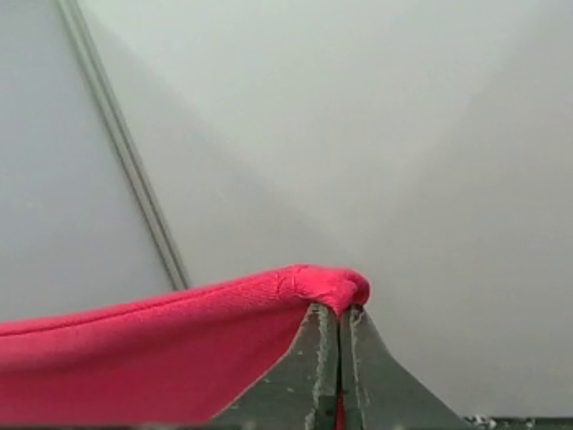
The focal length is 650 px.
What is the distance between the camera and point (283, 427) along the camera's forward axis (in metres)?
0.078

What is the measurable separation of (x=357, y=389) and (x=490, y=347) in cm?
99.0

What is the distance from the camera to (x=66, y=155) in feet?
3.811

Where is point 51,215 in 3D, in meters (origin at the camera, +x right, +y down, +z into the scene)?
(-0.393, 0.002, 1.123)

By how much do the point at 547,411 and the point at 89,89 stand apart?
978 mm

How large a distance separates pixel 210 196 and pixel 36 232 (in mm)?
295

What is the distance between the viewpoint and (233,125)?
1.102 metres

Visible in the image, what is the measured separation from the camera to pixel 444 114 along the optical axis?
2.970ft

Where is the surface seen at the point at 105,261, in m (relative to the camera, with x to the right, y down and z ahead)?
(-0.323, 0.085, 1.192)

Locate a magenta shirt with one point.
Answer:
(94, 363)

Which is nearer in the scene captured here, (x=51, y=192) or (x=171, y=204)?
(x=51, y=192)

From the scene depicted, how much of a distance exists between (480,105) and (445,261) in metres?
0.254

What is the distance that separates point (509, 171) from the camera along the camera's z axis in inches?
34.90

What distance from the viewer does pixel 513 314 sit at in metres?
0.965

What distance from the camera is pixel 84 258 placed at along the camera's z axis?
1161 millimetres

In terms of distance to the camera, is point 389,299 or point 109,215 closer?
point 389,299

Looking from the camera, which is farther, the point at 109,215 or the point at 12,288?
the point at 109,215

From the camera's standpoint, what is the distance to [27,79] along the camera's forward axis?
1.124 meters
